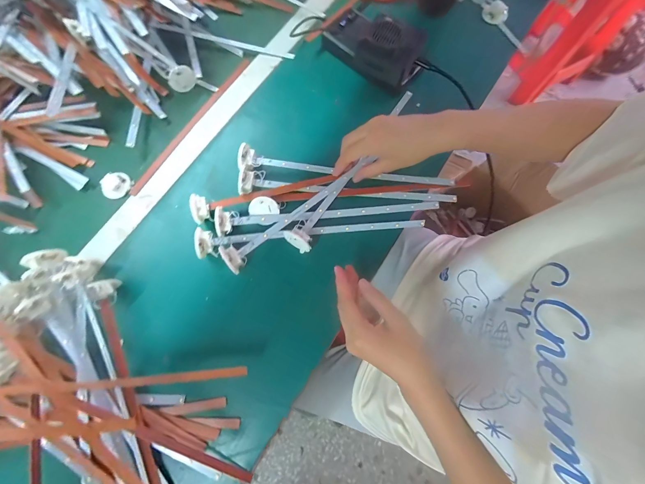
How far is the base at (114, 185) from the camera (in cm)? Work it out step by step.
Opposite edges: (99, 183), (133, 183)
Real size ≈ 4.8 cm
Apparent size = 133 - 99 = 34 px
Focal length ≈ 280 px
Depth = focal length · real size / apparent size = 280 · 4.8 / 34 = 39.5 cm
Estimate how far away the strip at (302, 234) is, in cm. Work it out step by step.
Opposite edges: (412, 93), (286, 240)
Real size ≈ 26.7 cm
Apparent size = √((412 - 286)² + (240 - 93)²) = 194 px
Depth = focal length · real size / apparent size = 280 · 26.7 / 194 = 38.5 cm
